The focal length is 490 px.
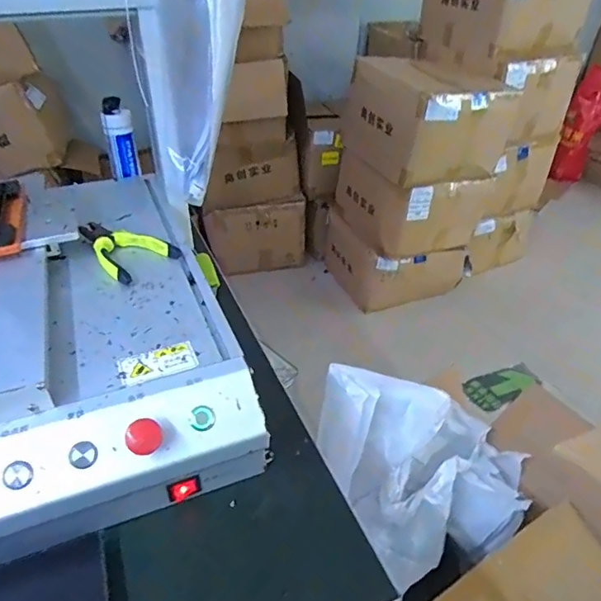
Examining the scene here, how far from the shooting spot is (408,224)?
1.759 meters

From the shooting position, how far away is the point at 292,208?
7.283 ft

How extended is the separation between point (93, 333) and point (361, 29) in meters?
2.240

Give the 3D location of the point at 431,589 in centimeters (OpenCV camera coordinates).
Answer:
(18.2, 40.3, 69.9)

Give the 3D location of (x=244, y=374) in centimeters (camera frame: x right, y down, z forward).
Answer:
(-5.2, 6.8, 45.6)

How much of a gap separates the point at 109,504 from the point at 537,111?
1912 millimetres

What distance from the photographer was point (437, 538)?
30.84 inches

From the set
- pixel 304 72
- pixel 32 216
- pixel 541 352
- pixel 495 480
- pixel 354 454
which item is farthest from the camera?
pixel 304 72

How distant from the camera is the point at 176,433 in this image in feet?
1.402

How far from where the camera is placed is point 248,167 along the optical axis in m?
2.040

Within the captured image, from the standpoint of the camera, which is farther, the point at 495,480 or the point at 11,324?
the point at 495,480

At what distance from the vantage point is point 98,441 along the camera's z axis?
1.346ft

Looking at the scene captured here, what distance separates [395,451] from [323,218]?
62.75 inches

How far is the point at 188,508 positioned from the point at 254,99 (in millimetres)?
1620

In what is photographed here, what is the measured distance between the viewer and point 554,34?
169.8cm

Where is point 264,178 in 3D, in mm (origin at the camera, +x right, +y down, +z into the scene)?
(-156, -525, 2115)

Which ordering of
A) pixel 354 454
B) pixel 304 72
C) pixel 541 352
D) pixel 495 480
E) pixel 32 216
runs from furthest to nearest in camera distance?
pixel 304 72 > pixel 541 352 > pixel 495 480 > pixel 354 454 > pixel 32 216

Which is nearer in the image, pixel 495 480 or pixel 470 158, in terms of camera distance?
pixel 495 480

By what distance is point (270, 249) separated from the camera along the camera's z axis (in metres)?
2.238

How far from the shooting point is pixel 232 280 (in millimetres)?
2205

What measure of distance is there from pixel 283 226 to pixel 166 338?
5.775 ft

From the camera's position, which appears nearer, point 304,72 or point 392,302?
point 392,302

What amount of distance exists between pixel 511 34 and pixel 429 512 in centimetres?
157.1
